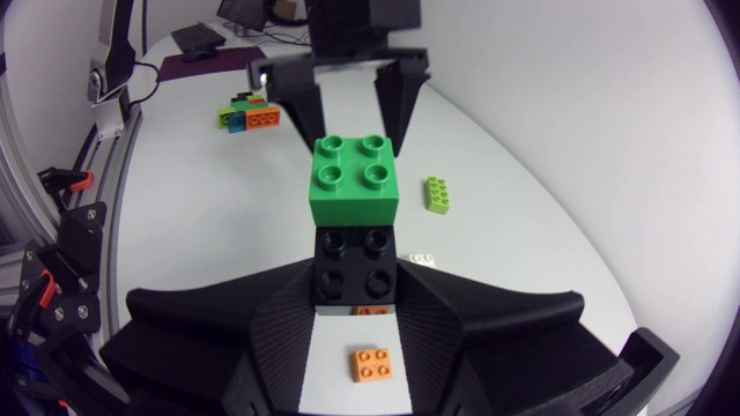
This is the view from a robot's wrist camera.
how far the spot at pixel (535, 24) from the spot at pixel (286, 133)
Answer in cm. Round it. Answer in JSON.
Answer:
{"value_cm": 69}
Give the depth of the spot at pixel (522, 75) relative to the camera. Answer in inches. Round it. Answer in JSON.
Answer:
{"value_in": 22}
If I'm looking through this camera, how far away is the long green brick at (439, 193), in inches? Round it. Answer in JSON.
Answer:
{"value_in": 16}
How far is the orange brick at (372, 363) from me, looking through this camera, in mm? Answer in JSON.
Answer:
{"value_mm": 202}
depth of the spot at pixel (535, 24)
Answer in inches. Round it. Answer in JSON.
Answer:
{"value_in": 19}
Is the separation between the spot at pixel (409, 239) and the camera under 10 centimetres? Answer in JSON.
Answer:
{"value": false}
